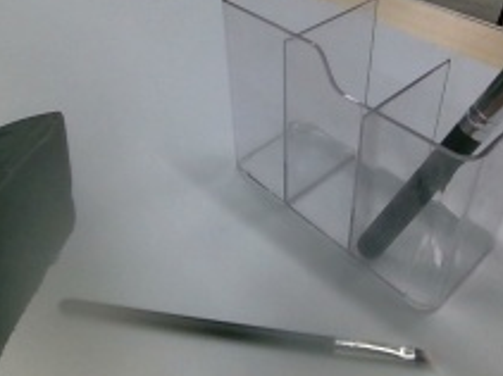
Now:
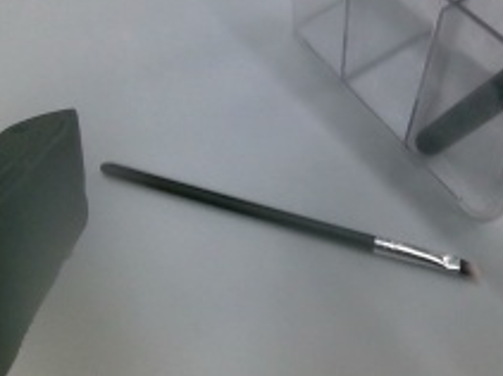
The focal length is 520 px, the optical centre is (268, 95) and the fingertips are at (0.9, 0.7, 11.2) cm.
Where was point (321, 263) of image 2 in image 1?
[285, 371]
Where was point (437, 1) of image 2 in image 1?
[358, 111]
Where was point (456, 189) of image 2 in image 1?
[400, 285]
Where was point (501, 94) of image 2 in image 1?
[419, 193]
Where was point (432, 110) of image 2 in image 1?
[367, 216]
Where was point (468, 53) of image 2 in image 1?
[387, 168]
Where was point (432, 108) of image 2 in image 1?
[367, 215]
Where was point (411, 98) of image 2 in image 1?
[347, 211]
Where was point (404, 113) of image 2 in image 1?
[343, 224]
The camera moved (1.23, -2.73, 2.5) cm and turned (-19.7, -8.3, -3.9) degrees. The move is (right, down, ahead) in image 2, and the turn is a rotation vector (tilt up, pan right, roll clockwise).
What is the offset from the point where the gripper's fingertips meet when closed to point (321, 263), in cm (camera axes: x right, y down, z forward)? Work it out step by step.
Same point in image 1: (285, 371)
Lens distortion: small
Corrected for the turn = (285, 371) rotated by (19.7, 8.3, 3.9) degrees = (345, 175)
Disparity in y = 175 - 263 = -88 px
Pixels from centre = 175 - 95 = 80 px
Depth = (focal length * move down - pixels from centre * move ahead) / disparity = (520 * (-2.73) - 80 * 2.5) / (-88) = (-1419.6 - 200) / (-88) = -1619.6 / (-88) = 18.4 cm
Right of the camera = (x - centre x) * depth / focal length = (321 - 268) * 18.4 / 520 = 1.9 cm
Down from the camera = (y - centre y) * depth / focal length = (263 - 95) * 18.4 / 520 = 5.9 cm
From the fingertips = (right, down, depth) - fingertips = (1.9, 5.9, 18.4) - (0.9, 0.7, 11.2) = (1.0, 5.2, 7.2) cm
Would closing now pinch that exact spot? no
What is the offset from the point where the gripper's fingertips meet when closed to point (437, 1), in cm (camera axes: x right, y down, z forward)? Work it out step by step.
Same point in image 1: (358, 111)
Lens distortion: small
Corrected for the turn = (358, 111) rotated by (19.7, 8.3, 3.9) degrees = (450, -67)
Disparity in y = -67 - 1 = -68 px
Pixels from centre = -67 - 95 = -162 px
Depth = (focal length * move down - pixels from centre * move ahead) / disparity = (520 * (-2.73) - (-162) * 2.5) / (-68) = (-1419.6 - (-405)) / (-68) = -1014.6 / (-68) = 14.9 cm
Right of the camera = (x - centre x) * depth / focal length = (437 - 268) * 14.9 / 520 = 4.8 cm
Down from the camera = (y - centre y) * depth / focal length = (1 - 95) * 14.9 / 520 = -2.7 cm
From the fingertips = (right, down, depth) - fingertips = (4.8, -2.7, 14.9) - (0.9, 0.7, 11.2) = (3.9, -3.4, 3.7) cm
Would closing now pinch that exact spot? no
